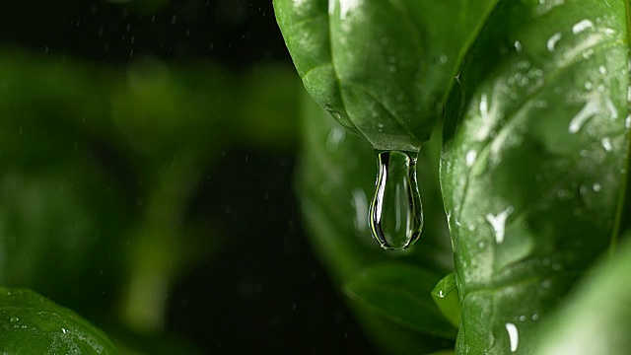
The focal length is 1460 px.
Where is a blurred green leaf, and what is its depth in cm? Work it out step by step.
Pixel: (400, 296)
Edge pixels: (358, 273), (455, 327)
Size in pixels = √((455 - 358)² + (327 - 273)²) = 111 px
Real size ≈ 1.1 cm
Distance from the camera = focal length · real size / size in pixels = 1460 · 1.1 / 111 = 14.5 cm
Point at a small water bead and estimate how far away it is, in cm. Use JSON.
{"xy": [396, 201], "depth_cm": 13.3}
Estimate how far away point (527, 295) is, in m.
0.112
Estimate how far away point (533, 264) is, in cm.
11.2
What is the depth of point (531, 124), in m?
0.113
